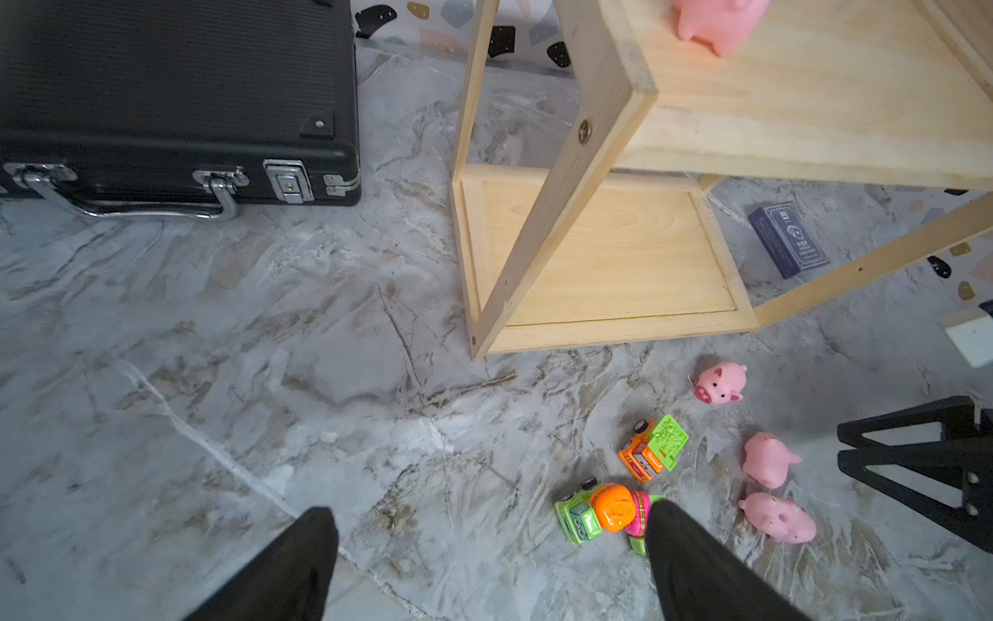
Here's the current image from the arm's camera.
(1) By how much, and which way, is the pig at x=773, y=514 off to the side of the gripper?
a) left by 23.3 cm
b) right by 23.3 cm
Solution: b
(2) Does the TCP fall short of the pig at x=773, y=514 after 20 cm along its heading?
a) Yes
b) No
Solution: b
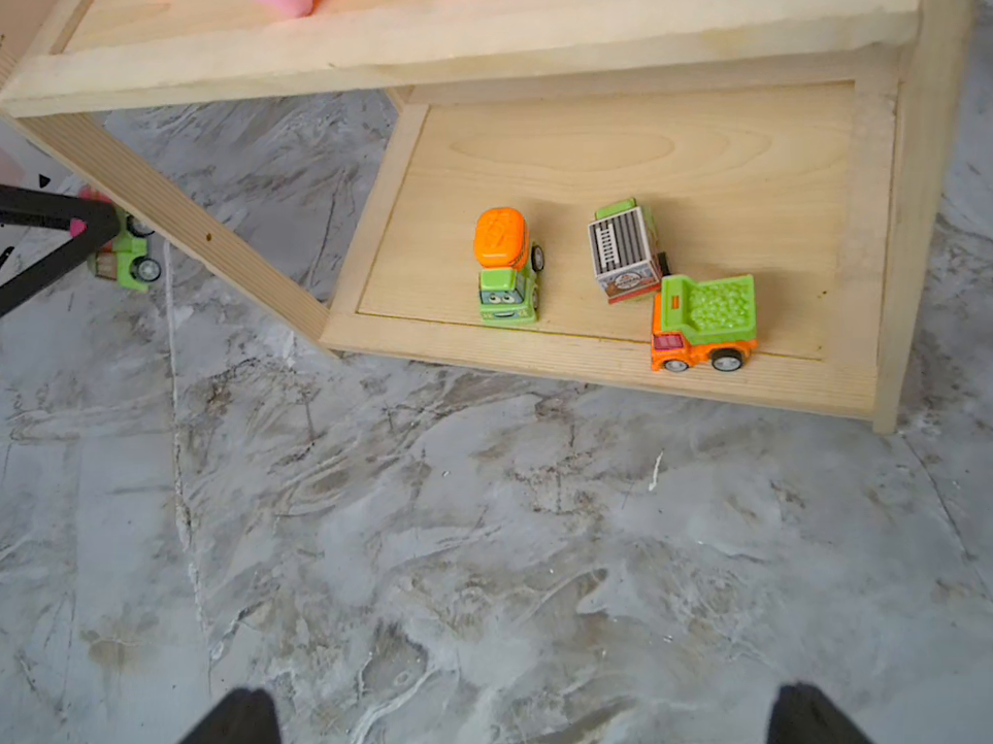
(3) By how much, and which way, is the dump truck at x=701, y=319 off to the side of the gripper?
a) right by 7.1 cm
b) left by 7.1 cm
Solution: a
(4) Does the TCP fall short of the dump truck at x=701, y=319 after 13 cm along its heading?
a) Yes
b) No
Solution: a
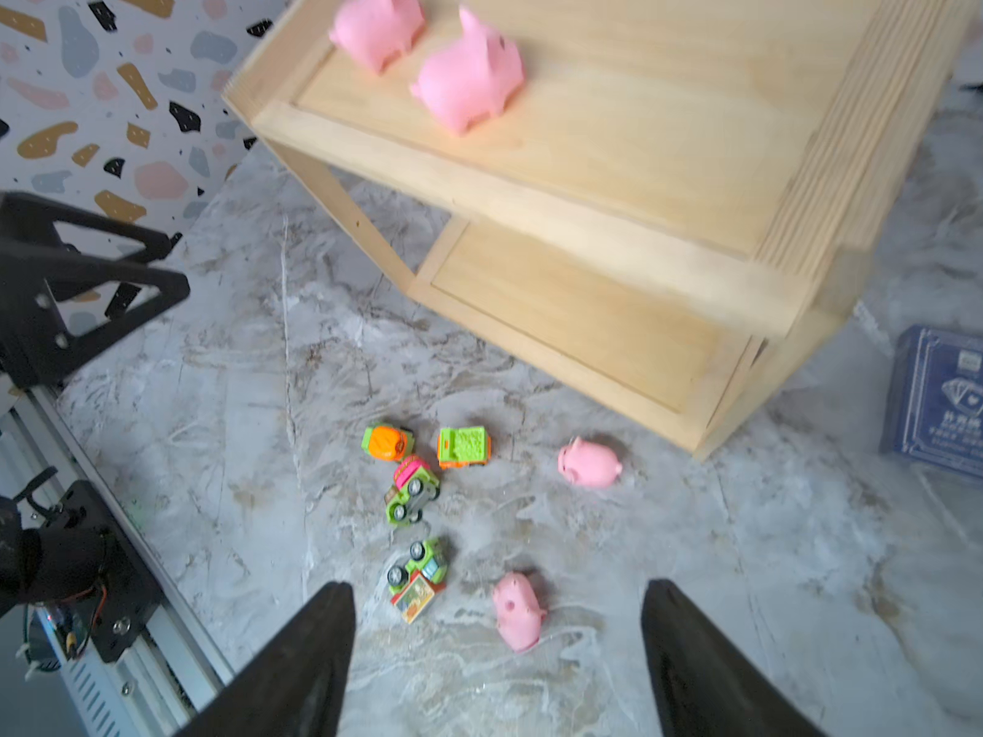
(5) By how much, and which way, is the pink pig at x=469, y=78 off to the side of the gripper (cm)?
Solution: Left by 1.4 cm.
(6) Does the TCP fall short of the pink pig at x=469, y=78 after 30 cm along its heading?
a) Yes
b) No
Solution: b
